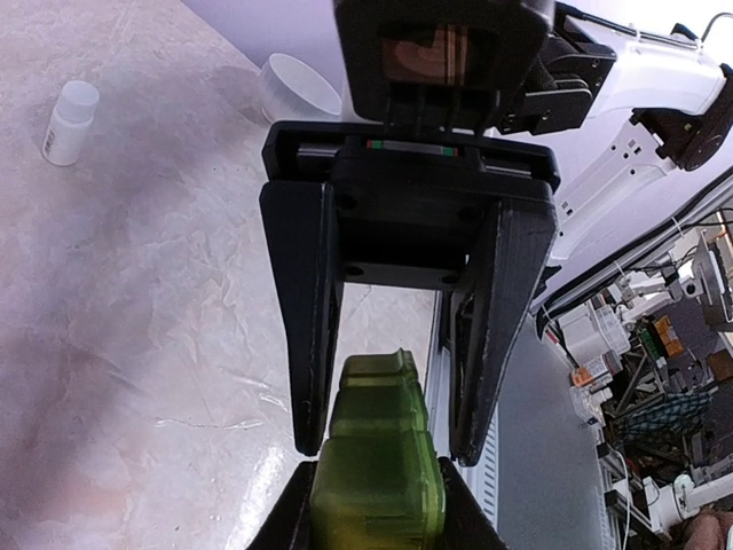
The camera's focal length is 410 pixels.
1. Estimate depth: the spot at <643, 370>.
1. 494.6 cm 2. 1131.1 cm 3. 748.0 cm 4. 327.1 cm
4. 327.1 cm
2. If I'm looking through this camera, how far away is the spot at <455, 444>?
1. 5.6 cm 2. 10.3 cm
2. 10.3 cm
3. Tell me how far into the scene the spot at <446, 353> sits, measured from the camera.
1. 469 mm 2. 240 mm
1. 469 mm
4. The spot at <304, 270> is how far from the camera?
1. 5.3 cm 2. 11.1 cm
2. 11.1 cm
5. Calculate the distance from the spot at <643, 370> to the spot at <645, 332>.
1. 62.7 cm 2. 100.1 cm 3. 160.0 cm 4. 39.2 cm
4. 39.2 cm
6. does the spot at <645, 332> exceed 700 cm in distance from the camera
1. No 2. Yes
1. No
